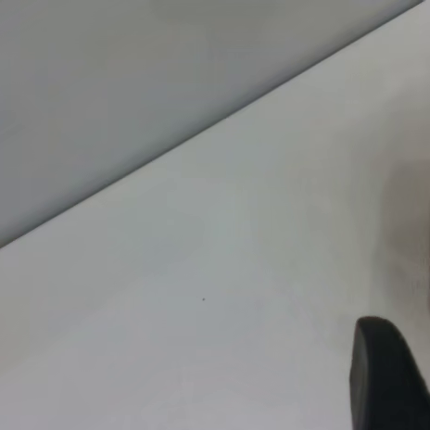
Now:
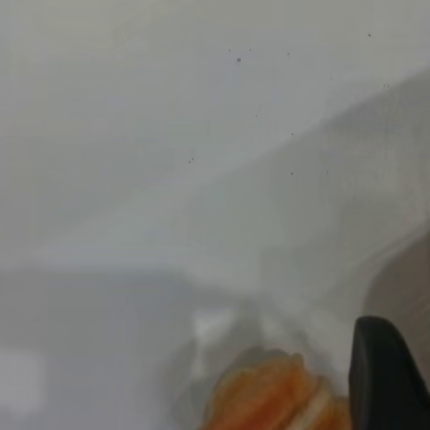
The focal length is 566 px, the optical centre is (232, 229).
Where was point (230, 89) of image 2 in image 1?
[202, 322]
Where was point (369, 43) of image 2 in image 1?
[296, 270]
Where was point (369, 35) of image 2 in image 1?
[295, 265]
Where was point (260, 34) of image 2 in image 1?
[218, 280]
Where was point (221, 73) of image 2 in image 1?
[194, 312]
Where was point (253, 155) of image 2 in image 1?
[224, 366]
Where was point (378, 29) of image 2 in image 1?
[301, 260]
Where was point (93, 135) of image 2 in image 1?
[111, 374]
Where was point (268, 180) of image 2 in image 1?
[237, 383]
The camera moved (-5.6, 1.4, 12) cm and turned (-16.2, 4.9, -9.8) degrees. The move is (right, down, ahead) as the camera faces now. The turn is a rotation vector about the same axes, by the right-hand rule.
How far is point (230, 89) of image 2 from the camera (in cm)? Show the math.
In image 1: (202, 322)
Lens distortion: small
Without the rotation = (202, 322) rotated by (16.2, -4.9, 9.8) degrees = (152, 151)
Parallax in x = 152 - 230 = -78 px
Pixels from centre = 152 - 232 = -80 px
Depth = (focal length * move right - pixels from centre * move ahead) / parallax = (566 * (-5.6) - (-80) * 12) / (-78) = (-3169.6 - (-960)) / (-78) = -2209.6 / (-78) = 28.3 cm
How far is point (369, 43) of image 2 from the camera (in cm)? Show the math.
In image 1: (296, 270)
Lens distortion: small
Without the rotation = (296, 270) rotated by (16.2, -4.9, 9.8) degrees = (254, 115)
Parallax in x = 254 - 369 = -115 px
Pixels from centre = 254 - 232 = 22 px
Depth = (focal length * move right - pixels from centre * move ahead) / parallax = (566 * (-5.6) - 22 * 12) / (-115) = (-3169.6 - 264) / (-115) = -3433.6 / (-115) = 29.9 cm
